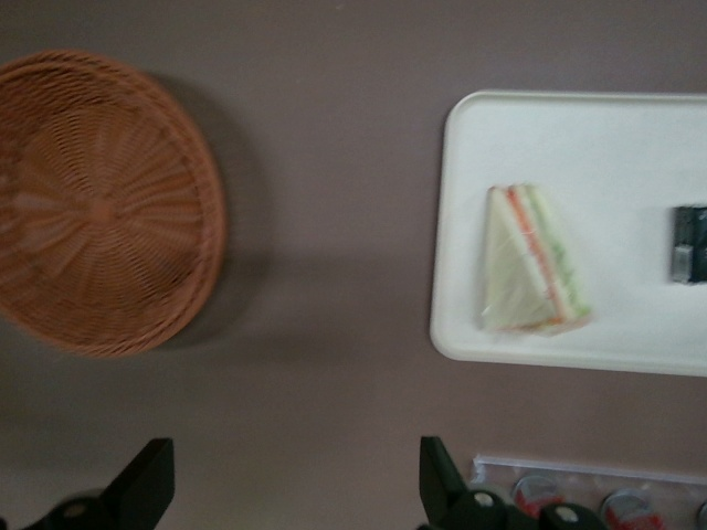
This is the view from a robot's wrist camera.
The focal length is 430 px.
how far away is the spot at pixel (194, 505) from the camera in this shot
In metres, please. 0.528
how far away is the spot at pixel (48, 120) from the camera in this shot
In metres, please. 0.438
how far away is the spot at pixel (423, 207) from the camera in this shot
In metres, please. 0.435
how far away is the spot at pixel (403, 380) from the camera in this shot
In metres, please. 0.471
